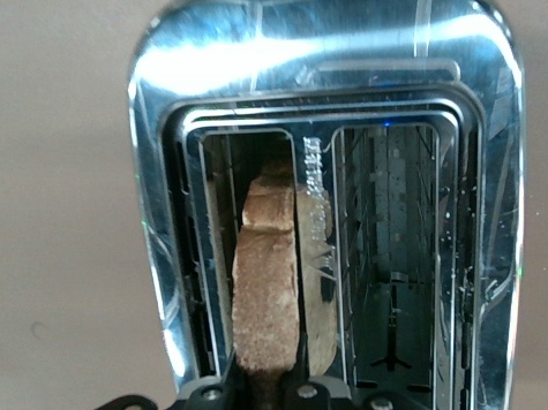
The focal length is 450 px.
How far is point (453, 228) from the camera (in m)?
0.164
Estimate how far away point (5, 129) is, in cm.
40.4
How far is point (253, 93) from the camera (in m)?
0.163
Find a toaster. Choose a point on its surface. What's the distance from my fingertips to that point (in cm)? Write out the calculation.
Where the fingertips would meet: at (272, 359), depth: about 16.4 cm
Toaster: at (380, 70), depth: about 15.2 cm
Forward = object depth - fingertip depth = 15.2 - 16.4 = -1.2 cm
Right of the fingertips: about 3.8 cm
Down from the fingertips: about -10.3 cm
Total distance = sqrt(forward^2 + right^2 + down^2) = sqrt((-1.2)^2 + 3.8^2 + (-10.3)^2) = 11.0 cm
